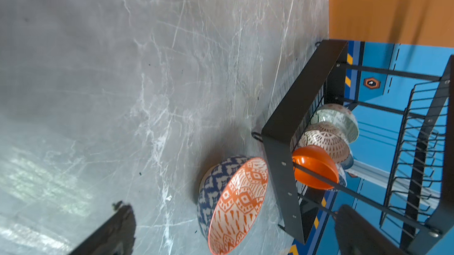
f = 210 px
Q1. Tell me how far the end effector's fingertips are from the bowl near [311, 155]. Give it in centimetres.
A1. 37.4

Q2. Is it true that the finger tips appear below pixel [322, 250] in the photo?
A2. no

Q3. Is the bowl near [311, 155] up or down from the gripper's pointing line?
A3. down

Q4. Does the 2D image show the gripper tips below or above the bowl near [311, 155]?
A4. below

